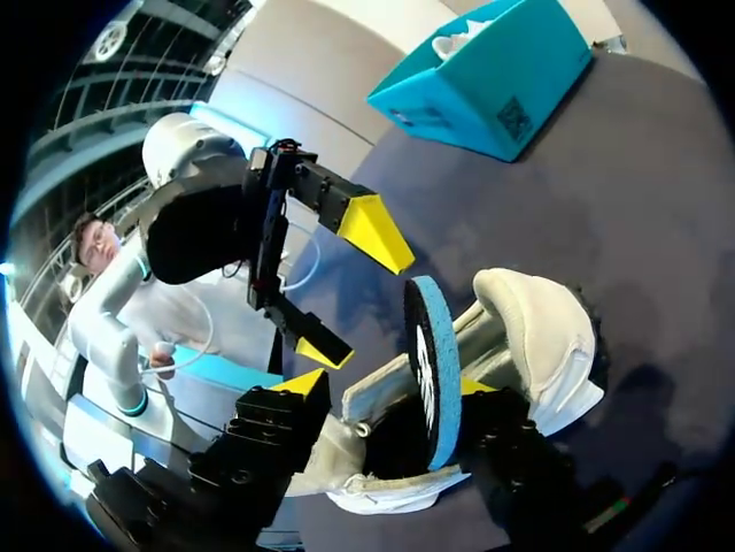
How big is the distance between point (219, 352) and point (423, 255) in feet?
2.58

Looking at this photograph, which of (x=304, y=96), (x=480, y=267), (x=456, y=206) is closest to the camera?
(x=480, y=267)

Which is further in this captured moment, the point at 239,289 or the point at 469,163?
the point at 239,289

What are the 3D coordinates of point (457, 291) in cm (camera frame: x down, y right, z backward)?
(0.9, 7.6, -24.0)

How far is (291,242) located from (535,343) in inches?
82.58

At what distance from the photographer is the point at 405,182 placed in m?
0.42

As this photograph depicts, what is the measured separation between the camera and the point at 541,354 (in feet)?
0.21

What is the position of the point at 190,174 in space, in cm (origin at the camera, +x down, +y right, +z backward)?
(-7.3, -13.0, -11.1)

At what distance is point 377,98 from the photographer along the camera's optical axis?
0.35 meters

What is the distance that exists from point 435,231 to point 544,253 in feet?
0.50

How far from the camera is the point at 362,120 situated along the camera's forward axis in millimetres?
1436

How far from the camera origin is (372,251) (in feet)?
0.36

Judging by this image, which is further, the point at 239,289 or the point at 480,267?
the point at 239,289

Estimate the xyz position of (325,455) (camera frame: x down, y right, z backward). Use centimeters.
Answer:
(11.2, -3.8, -12.5)

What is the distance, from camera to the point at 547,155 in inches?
7.62

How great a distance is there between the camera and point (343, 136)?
1531mm

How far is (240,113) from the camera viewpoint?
120.5cm

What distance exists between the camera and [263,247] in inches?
6.23

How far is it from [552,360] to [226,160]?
0.787ft

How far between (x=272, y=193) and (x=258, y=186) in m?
0.01

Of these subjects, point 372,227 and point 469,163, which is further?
point 469,163

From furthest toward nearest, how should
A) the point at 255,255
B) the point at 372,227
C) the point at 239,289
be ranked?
1. the point at 239,289
2. the point at 255,255
3. the point at 372,227

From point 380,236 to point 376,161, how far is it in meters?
0.59
